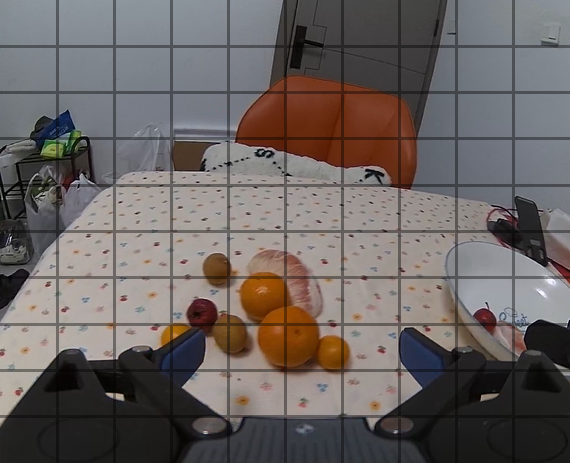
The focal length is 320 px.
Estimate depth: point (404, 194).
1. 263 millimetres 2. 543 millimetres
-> 2
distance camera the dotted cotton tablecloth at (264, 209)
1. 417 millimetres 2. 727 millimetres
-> 1
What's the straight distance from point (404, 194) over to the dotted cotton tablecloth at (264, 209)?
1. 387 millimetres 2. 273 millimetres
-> 2
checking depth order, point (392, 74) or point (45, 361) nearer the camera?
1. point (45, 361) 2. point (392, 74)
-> 1
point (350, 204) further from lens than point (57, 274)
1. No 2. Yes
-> 2
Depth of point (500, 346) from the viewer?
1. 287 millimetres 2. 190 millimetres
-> 2
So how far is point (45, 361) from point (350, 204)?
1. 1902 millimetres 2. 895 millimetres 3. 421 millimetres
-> 3
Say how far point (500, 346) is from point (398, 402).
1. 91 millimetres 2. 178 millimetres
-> 1
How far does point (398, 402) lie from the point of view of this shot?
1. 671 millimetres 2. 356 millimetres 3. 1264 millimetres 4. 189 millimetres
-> 4
